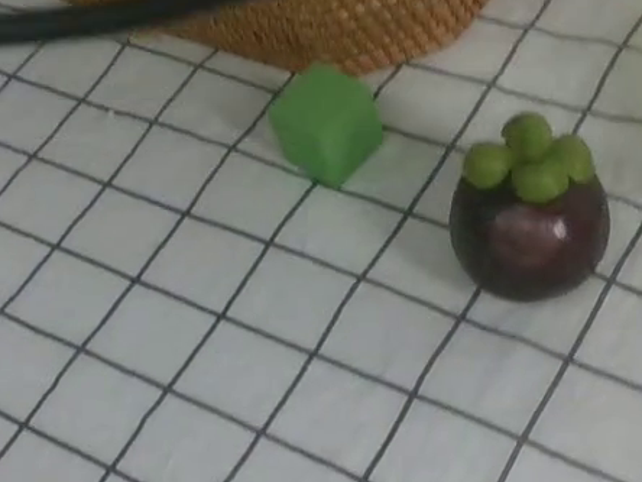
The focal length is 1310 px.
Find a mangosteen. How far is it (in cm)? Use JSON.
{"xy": [527, 220], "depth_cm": 49.8}
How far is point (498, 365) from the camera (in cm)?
51.7
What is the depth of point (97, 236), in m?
0.61
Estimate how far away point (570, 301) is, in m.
0.53
